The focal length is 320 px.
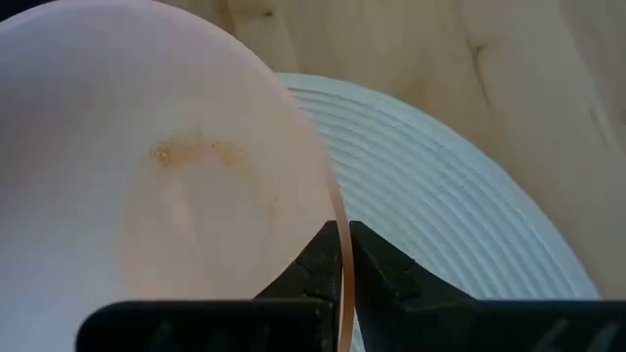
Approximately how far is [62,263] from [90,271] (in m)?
0.012

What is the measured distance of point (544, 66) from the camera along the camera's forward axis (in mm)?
162

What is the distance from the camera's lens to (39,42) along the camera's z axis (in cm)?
11.4

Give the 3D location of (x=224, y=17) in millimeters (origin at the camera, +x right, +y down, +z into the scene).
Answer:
(-59, -105, 204)

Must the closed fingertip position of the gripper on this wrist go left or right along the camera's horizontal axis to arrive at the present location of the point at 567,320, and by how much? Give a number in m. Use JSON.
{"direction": "right", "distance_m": 0.018}

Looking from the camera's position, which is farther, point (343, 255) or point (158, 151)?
point (158, 151)

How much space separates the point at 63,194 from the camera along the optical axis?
0.469 feet

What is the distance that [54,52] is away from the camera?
118mm

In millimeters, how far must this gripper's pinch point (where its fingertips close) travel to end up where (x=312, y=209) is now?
18

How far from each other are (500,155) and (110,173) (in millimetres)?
190

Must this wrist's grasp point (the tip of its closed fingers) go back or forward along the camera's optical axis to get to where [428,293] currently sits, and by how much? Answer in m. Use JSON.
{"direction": "back", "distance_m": 0.050}

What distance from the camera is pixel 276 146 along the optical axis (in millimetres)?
127

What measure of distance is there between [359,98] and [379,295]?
12.8 cm

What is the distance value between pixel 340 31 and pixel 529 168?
0.127 m

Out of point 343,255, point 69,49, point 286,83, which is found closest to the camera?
point 343,255

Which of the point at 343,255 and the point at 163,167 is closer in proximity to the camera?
the point at 343,255

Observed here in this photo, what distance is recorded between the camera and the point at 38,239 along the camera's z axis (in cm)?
14.1

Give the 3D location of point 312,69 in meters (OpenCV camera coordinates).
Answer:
(-0.002, -0.065, 0.187)

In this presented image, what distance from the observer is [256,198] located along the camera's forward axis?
0.141 metres

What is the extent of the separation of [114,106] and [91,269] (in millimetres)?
77

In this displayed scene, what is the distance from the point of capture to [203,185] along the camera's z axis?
0.146 meters

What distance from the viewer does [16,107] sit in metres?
0.125

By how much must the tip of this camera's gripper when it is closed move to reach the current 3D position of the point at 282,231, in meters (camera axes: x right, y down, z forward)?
(-0.024, 0.003, 0.026)

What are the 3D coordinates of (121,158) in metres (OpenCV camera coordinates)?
(-0.091, -0.009, 0.147)

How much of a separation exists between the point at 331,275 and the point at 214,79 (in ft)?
0.297

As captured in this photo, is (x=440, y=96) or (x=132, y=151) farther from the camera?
(x=440, y=96)

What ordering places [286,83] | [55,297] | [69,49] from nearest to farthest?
[69,49], [55,297], [286,83]
